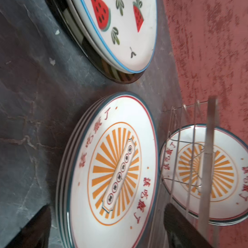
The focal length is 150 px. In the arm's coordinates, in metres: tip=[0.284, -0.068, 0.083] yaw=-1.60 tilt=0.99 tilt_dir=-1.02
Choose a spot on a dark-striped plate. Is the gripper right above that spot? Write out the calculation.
Dark-striped plate: pixel (120, 77)
Going straight down, the gripper lands at: (62, 194)
Gap right in the image: about 0.090 m
Gap up in the image: about 0.110 m
Image right, in the arm's axes = (cos(yaw), sin(yaw)) = (cos(-1.60), sin(-1.60)) = (-0.029, -1.000)
Image up, in the arm's axes = (-sin(yaw), cos(yaw)) = (1.000, -0.029)
Move = gap right * image right + gap up * image up = 0.090 * (-0.029, -1.000) + 0.110 * (1.000, -0.029) = (0.107, -0.093) m
New position = tip + move = (0.284, -0.068) + (0.107, -0.093) = (0.391, -0.161) m
Length of the move = sqrt(0.107^2 + (-0.093)^2) = 0.142 m
Lined up (within 0.02 m)? 0.142 >= 0.02, so no
